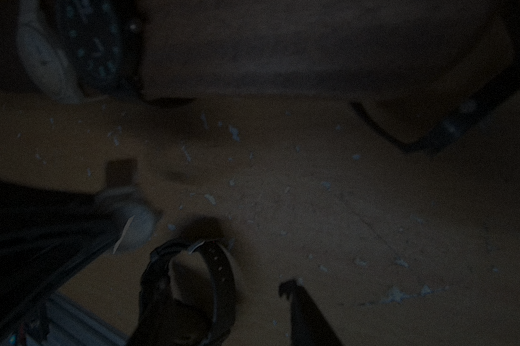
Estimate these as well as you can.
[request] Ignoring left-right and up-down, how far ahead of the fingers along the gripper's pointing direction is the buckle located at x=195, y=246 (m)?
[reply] 0.08 m
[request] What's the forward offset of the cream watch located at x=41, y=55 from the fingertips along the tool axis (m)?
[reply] 0.07 m
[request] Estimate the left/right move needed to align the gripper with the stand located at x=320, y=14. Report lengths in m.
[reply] Right by 0.02 m
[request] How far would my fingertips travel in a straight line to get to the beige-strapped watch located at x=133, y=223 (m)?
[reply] 0.06 m
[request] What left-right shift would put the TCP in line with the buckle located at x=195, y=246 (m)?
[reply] Left by 0.02 m
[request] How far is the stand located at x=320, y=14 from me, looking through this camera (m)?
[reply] 0.07 m
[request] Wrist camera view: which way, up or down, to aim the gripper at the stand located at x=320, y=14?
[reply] Up
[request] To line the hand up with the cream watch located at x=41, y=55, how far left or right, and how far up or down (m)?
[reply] Left by 0.08 m, up by 0.06 m
